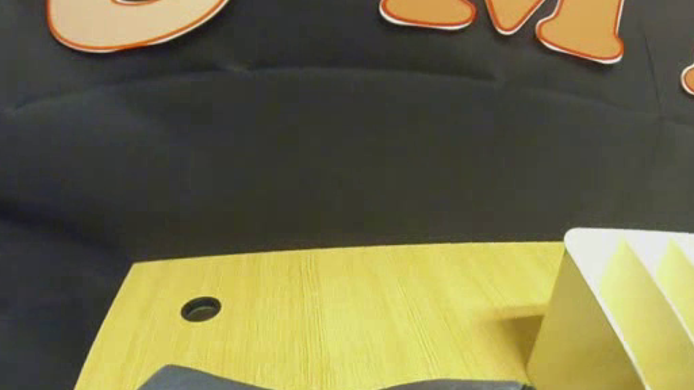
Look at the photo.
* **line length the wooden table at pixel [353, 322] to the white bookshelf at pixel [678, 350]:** 39.3 cm
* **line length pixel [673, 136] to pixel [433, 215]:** 50.1 cm
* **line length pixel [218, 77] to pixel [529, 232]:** 59.6 cm
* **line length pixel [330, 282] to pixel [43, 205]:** 50.6 cm
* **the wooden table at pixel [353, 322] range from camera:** 54.2 cm
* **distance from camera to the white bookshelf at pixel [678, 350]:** 27.9 cm
